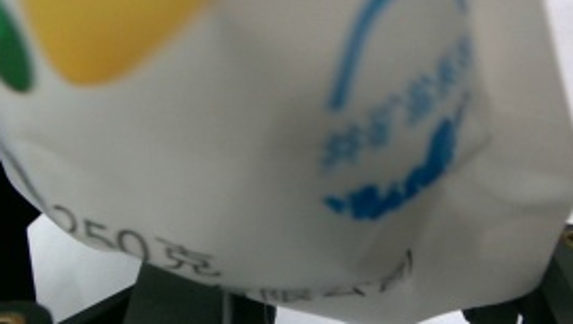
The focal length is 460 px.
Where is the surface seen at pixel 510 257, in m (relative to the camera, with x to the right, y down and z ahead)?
(0.032, 0.014, 0.064)

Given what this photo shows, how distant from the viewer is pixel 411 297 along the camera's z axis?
6.6 centimetres

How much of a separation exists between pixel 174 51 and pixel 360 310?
0.044 metres

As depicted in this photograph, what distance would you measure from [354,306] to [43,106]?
4.7cm

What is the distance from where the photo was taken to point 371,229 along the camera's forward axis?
0.057 metres

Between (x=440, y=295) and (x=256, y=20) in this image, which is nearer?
(x=256, y=20)

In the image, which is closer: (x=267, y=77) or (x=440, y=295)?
(x=267, y=77)

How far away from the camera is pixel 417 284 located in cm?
6.5

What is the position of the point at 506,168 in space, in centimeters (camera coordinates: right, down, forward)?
(2.9, 0.1, 5.9)

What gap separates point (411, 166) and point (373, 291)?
2.0 centimetres

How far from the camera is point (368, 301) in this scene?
0.213 ft

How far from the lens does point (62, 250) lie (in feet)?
1.077

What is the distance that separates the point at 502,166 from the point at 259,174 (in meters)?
0.032

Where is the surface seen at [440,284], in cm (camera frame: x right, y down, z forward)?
(2.2, 1.8, 6.5)

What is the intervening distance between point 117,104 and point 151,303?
1.17 inches

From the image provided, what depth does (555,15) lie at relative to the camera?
0.226 m

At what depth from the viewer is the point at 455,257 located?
6.3cm

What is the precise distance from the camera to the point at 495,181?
5.9 centimetres

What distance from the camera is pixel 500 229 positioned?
0.204ft
